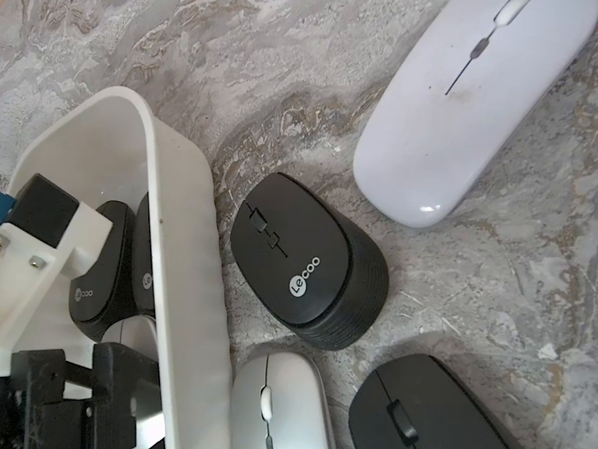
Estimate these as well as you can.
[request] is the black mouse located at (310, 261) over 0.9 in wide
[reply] yes
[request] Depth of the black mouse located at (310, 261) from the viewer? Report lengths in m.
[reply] Close to 0.194 m.
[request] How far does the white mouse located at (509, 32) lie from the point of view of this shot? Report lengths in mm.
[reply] Roughly 163 mm.
